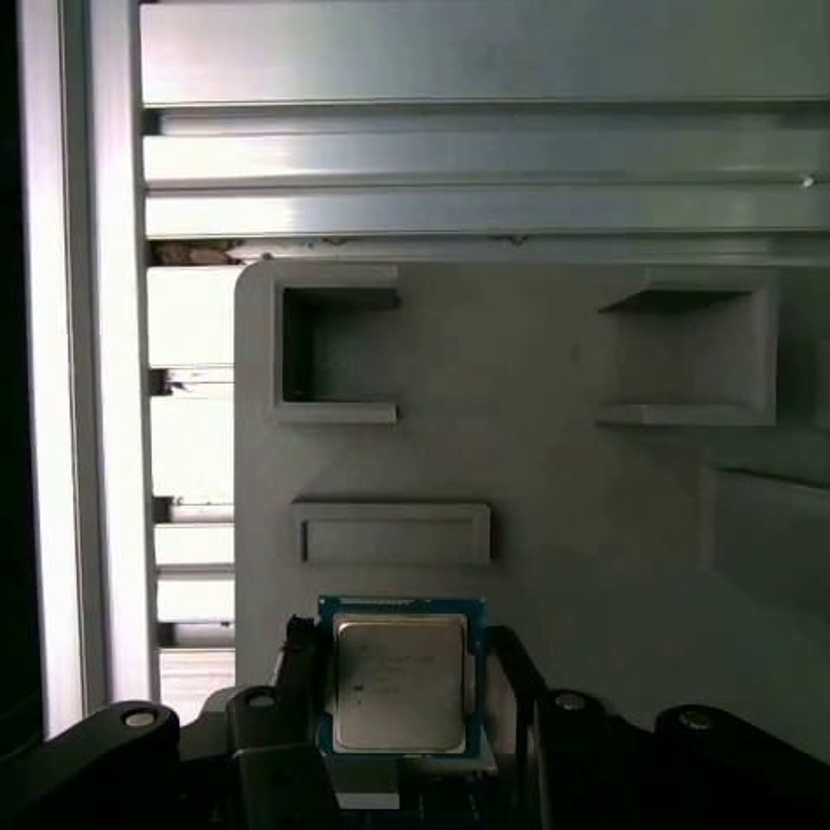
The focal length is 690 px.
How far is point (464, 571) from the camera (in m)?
0.21
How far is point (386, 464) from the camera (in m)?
0.21
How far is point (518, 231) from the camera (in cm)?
21.3
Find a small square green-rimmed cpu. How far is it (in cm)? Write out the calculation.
Pixel: (403, 696)
Edges: (401, 600), (401, 755)
Span in the image = 755 - 600 = 155 px
Physical span ≈ 3.4 cm
Distance = focal length * physical span / span in the image = 690 * 3.4 / 155 = 15.1 cm
